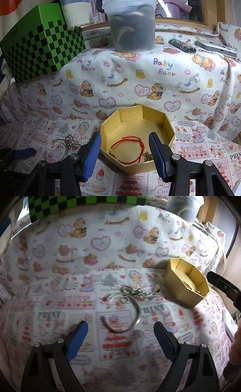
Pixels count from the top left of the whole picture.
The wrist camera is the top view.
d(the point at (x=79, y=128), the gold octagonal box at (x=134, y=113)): 131 mm
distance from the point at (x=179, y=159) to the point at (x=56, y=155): 230 mm
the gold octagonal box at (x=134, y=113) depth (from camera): 233 mm
